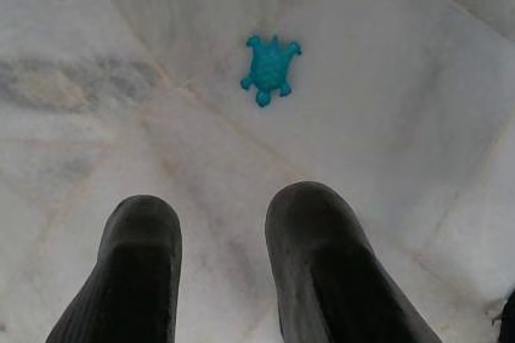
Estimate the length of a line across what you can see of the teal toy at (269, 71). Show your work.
Real size ≈ 9.3 cm
Edge pixels: (265, 105), (275, 36)
Size in pixels = √((275 − 265)² + (105 − 36)²) = 70 px
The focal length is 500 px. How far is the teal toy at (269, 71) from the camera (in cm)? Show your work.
Distance from the camera = focal length × real size ÷ size in pixels = 500 × 9.3 ÷ 70 = 66.4 cm
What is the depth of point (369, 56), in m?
0.652
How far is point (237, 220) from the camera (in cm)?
67.0
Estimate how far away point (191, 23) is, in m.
0.685
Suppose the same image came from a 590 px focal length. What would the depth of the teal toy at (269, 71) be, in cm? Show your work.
Distance from the camera = focal length × real size ÷ size in pixels = 590 × 9.3 ÷ 70 = 78.4 cm
